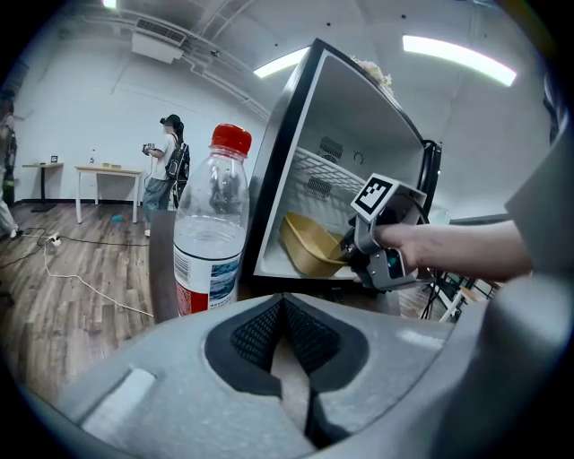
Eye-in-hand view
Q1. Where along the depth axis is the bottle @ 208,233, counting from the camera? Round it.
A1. 9 cm.

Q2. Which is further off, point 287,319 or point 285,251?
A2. Point 285,251.

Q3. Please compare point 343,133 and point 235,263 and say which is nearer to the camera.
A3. Point 235,263.

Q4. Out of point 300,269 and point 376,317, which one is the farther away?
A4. Point 300,269.

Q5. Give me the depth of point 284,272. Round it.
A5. 24 cm.

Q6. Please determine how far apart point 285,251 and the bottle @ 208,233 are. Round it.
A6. 24 cm.

